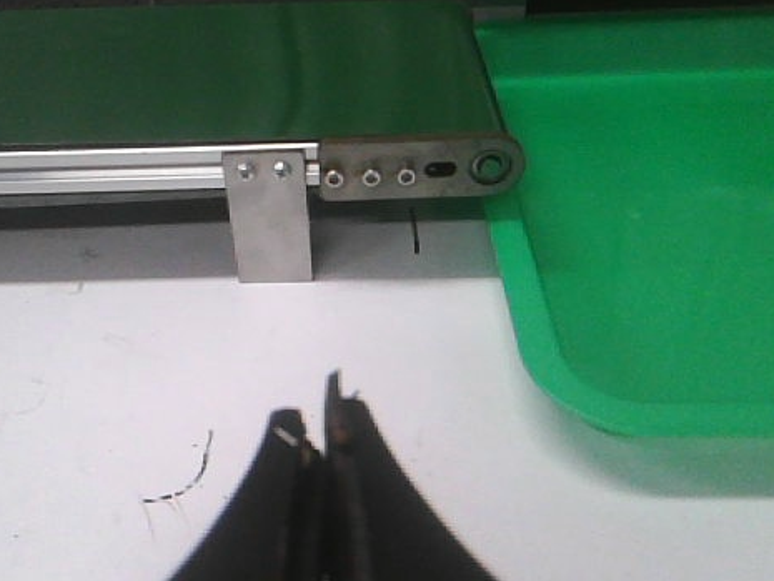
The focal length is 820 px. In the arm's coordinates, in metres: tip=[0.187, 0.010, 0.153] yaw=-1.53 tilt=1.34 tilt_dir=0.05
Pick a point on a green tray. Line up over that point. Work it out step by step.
Green tray: pixel (668, 237)
Where the gripper would land: below the picture
Gap right in the picture ≈ 0.151 m
Gap up in the picture ≈ 0.233 m
Picture right, in the arm's axes = (cos(yaw), sin(yaw)) = (cos(-1.53), sin(-1.53)) = (0.041, -0.999)
Picture up, in the arm's axes = (-sin(yaw), cos(yaw)) = (0.999, 0.041)
Move = gap right × picture right + gap up × picture up = 0.151 × (0.041, -0.999) + 0.233 × (0.999, 0.041) = (0.239, -0.141) m
New position = tip + move = (0.187, 0.010) + (0.239, -0.141) = (0.426, -0.131) m
Length of the move = √(0.239² + (-0.141)²) = 0.277 m
Lined up before the move (within 0.02 m)? 0.277 ≥ 0.02, so no
